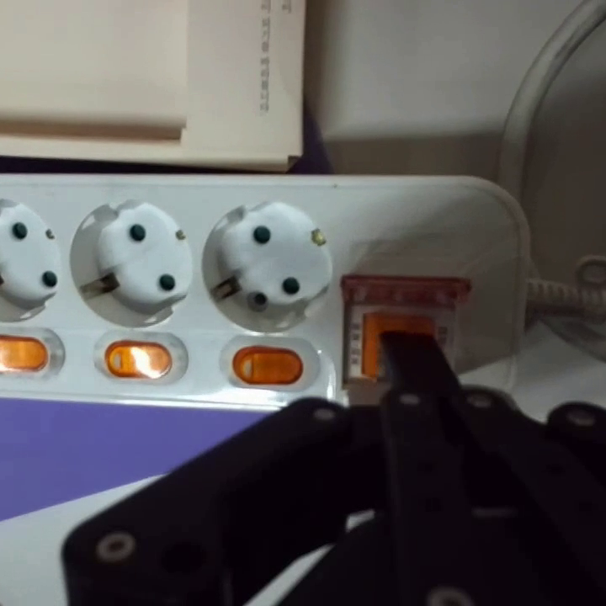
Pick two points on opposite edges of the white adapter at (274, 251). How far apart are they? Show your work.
Physical span: about 3.6 cm
Opposite edges: (249, 310), (294, 207)
Apparent span = sqrt((294 - 249)^2 + (310 - 207)^2) = 112 px
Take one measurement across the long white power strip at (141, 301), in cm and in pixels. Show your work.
Physical span: about 7.3 cm
Opposite edges: (141, 402), (142, 176)
Apparent span = sqrt((142 - 141)^2 + (402 - 176)^2) = 226 px
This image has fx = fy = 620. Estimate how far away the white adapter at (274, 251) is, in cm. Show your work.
Distance from the camera = focal length * physical span / apparent span = 620 * 3.6 / 112 = 19.9 cm
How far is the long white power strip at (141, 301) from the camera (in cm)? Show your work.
Distance from the camera = focal length * physical span / apparent span = 620 * 7.3 / 226 = 20.0 cm
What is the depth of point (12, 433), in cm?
25.2
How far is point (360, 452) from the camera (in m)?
0.122
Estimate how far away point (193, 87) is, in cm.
18.6
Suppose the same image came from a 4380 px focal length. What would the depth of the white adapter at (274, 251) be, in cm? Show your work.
Distance from the camera = focal length * physical span / apparent span = 4380 * 3.6 / 112 = 140.8 cm
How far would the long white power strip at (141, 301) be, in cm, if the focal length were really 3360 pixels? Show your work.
Distance from the camera = focal length * physical span / apparent span = 3360 * 7.3 / 226 = 108.5 cm
